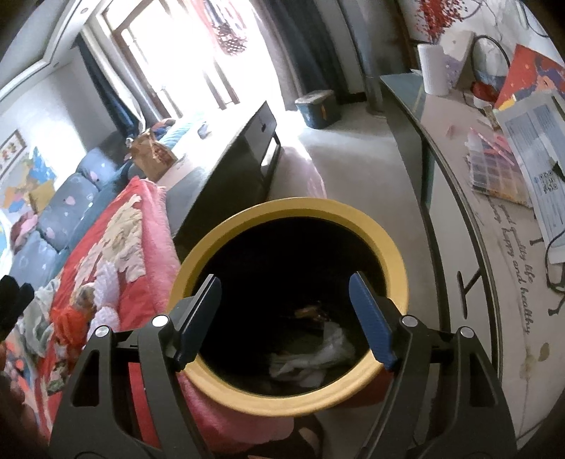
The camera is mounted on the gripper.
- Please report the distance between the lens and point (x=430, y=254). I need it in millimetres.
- 637 millimetres or so.
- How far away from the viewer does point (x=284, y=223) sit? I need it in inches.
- Looks like 12.6 inches.
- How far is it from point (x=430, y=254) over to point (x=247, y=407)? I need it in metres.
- Close to 0.753 metres.
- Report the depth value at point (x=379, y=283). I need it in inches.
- Close to 8.8 inches.
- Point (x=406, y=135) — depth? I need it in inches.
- Approximately 25.1 inches.
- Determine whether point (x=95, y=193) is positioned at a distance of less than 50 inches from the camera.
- No.
